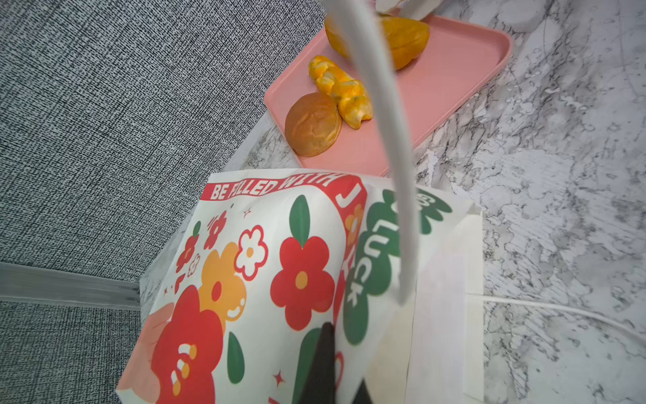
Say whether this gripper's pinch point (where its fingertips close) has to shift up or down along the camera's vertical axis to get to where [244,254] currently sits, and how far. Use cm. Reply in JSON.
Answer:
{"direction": "up", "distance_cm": 2.1}

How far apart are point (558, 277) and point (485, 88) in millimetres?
190

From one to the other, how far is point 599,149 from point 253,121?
551mm

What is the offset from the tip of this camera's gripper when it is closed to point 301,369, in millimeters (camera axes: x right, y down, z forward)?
(-15, 22, 15)

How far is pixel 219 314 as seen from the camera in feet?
0.466

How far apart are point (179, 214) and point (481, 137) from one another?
1.959 feet

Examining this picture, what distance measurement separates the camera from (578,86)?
201mm

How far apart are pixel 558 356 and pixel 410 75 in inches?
12.24

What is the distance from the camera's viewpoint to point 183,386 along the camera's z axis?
13.9 cm

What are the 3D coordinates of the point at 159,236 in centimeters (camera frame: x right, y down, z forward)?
(-40.6, 6.2, 52.5)

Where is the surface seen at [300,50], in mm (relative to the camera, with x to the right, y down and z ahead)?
(-77, -342, 524)

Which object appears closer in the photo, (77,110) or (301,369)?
(301,369)

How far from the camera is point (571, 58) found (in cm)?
21.3

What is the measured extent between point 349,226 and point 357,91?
0.847 ft

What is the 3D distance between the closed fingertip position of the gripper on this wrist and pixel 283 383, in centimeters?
4.2

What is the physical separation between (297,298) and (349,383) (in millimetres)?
67

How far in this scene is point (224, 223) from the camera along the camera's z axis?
0.639 ft

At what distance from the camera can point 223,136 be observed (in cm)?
51.3

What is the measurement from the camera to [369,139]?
30.5 cm

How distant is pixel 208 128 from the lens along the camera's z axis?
49.0 cm

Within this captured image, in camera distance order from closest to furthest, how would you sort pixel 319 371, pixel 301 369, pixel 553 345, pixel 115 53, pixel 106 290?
pixel 319 371 → pixel 301 369 → pixel 553 345 → pixel 115 53 → pixel 106 290

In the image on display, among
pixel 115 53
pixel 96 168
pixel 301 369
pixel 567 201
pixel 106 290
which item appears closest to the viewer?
pixel 301 369

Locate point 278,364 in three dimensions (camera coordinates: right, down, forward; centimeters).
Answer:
(-2.8, 7.5, 11.5)

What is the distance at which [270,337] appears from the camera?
0.397 feet

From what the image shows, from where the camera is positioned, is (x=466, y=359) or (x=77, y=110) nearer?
(x=466, y=359)

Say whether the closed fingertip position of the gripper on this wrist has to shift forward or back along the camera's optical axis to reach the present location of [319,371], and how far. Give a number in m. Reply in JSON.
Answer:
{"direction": "back", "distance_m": 0.030}

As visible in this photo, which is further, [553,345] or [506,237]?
[506,237]
